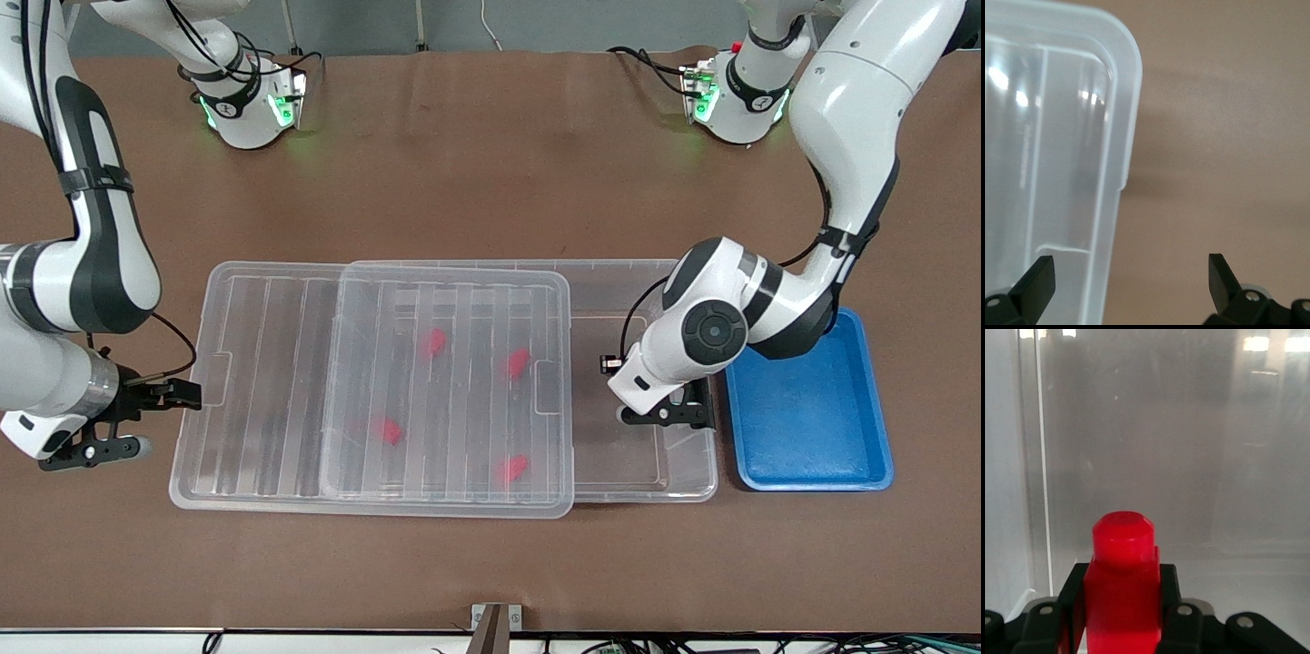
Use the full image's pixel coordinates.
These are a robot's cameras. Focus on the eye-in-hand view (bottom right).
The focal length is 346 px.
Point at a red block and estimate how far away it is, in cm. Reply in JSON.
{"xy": [1122, 592], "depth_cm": 13.7}
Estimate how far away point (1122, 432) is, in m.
0.218
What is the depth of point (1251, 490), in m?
0.231
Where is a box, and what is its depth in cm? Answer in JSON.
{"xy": [1232, 428], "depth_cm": 21.8}
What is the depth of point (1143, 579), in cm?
13.7
